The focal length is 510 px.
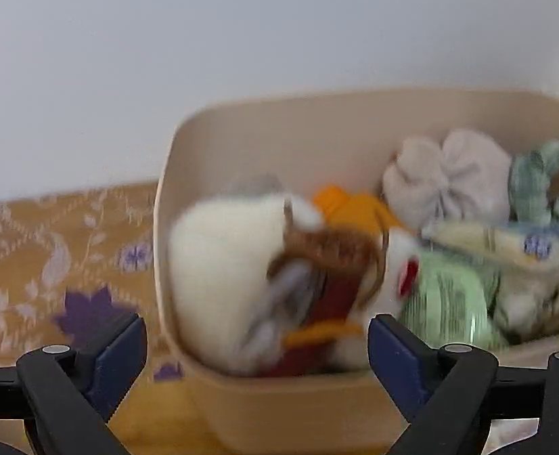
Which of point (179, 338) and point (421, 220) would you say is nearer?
point (179, 338)

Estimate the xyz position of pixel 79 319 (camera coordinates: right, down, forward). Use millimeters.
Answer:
(-148, 69, 349)

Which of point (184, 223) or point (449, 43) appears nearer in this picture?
point (184, 223)

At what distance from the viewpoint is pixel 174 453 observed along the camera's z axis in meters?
0.281

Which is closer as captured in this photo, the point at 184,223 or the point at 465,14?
the point at 184,223

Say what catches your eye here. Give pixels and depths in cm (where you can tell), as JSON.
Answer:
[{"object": "white plush toy", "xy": [220, 261]}, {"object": "green packet", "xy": [446, 302], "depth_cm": 24.8}, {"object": "beige bin", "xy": [327, 414]}]

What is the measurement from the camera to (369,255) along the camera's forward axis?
0.748 ft

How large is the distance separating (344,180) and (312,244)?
13.3 cm

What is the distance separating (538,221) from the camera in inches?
11.10

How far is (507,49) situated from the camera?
15.90 inches

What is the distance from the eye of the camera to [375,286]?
0.230 meters

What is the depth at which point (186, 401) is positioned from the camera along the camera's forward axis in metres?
0.305

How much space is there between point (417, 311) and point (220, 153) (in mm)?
166

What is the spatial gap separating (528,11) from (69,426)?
1.490 feet

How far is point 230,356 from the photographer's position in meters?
0.221

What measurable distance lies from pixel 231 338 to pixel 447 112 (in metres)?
0.216

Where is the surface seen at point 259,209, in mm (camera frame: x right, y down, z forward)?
(-10, -9, 241)

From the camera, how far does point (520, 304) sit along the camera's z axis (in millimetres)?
250
